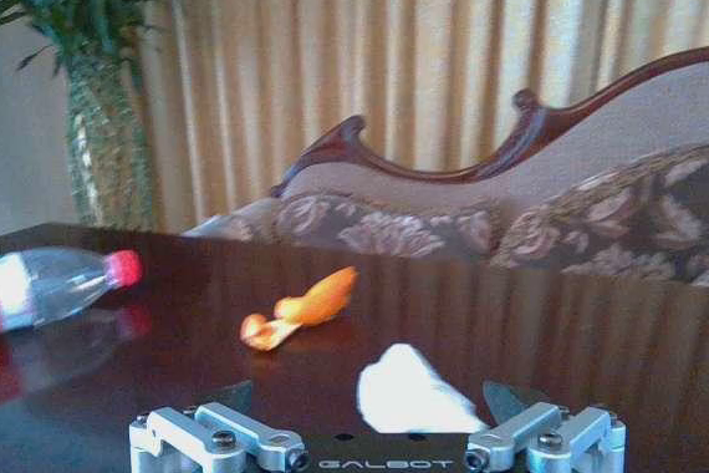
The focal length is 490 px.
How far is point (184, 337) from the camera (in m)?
0.385
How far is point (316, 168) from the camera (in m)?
1.773
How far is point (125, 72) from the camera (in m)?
2.249
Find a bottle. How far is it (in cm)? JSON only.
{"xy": [26, 293], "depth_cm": 38.4}
